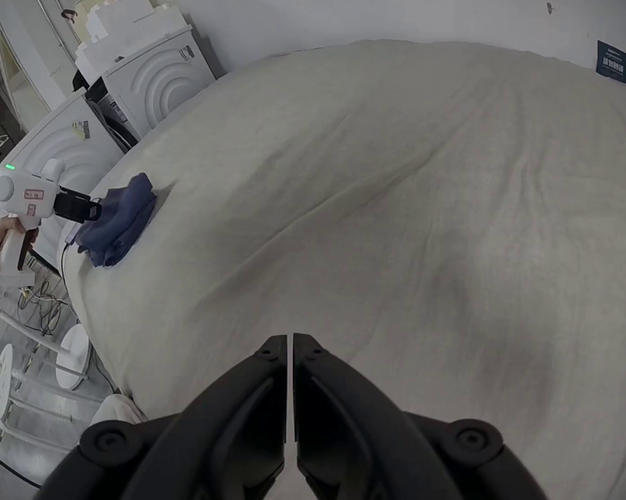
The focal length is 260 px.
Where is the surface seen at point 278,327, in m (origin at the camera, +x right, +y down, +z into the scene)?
(-0.029, 0.066, 0.209)

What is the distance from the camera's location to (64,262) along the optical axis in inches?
17.63

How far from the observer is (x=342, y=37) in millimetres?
804

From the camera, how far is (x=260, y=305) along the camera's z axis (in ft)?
0.746

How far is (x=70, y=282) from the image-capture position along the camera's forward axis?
376 millimetres

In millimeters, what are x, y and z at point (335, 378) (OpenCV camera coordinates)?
(8, 42, 77)

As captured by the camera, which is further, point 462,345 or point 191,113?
point 191,113

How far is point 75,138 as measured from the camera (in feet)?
2.008

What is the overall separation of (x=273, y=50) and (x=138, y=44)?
0.661 meters

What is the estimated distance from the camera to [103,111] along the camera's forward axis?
750 mm

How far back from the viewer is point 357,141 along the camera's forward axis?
329 millimetres

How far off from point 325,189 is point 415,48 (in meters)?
0.672

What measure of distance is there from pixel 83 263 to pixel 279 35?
3.915 feet

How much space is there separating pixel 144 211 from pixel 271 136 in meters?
0.261

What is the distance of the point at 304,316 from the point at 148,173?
54.6cm

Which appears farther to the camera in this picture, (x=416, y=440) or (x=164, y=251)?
(x=164, y=251)

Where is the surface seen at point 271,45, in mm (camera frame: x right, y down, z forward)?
(-177, -980, 949)

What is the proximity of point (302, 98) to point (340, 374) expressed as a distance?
545mm

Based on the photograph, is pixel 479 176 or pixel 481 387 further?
pixel 479 176

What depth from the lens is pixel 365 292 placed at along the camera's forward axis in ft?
0.682

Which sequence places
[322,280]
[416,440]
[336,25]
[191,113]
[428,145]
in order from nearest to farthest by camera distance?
[416,440] < [322,280] < [428,145] < [191,113] < [336,25]

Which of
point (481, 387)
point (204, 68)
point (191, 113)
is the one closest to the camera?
point (481, 387)

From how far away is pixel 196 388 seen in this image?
0.636 ft
